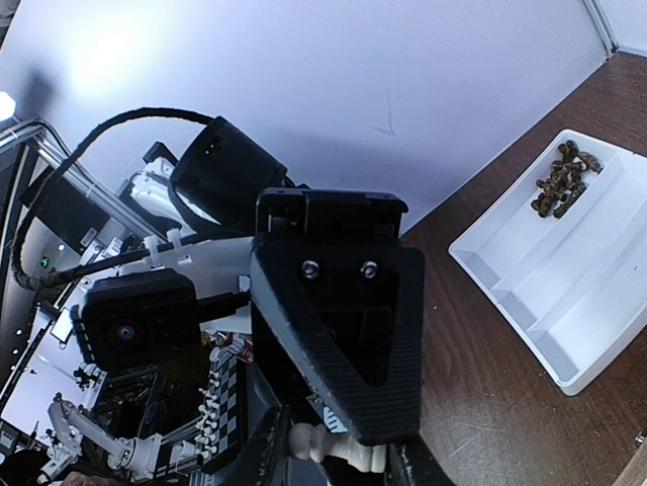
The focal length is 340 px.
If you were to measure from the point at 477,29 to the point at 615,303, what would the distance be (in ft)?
1.650

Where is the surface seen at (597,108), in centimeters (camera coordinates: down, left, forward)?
(-22.1, -45.4, 42.4)

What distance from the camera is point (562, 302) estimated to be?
308 mm

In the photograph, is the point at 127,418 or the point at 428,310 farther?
the point at 127,418

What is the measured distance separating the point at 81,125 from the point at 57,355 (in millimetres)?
3047

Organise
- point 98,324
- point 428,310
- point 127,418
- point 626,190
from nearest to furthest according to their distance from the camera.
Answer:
point 98,324
point 626,190
point 428,310
point 127,418

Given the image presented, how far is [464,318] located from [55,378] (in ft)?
11.489

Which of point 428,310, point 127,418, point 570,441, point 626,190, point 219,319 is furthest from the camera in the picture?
point 127,418

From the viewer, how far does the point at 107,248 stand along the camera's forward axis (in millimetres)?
753

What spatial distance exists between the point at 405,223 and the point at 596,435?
0.524 metres

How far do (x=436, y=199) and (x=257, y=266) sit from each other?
0.630 meters

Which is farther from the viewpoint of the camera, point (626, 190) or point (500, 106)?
point (500, 106)

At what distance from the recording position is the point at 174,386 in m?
2.983

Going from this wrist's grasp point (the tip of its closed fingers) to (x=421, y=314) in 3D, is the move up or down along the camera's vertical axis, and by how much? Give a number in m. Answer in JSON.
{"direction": "up", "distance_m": 0.030}

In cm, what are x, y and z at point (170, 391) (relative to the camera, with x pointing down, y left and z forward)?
(152.3, 159.7, 299.2)

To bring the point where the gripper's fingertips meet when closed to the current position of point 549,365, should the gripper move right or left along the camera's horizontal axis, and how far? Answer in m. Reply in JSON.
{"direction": "right", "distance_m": 0.210}

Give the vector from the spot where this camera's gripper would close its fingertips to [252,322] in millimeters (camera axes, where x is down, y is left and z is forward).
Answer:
(-20, 33, 46)

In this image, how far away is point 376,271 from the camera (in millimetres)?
124

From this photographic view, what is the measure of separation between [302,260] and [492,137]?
2.096 feet

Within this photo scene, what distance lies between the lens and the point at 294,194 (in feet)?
0.443

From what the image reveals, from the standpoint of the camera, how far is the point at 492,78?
55.2 cm

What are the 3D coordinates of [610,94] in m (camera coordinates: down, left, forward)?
(-0.250, -0.484, 0.414)

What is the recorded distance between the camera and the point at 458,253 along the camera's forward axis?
47.0 centimetres

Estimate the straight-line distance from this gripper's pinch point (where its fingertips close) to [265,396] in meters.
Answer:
0.048

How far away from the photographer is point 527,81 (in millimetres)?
552

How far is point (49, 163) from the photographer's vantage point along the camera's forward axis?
54.6 cm
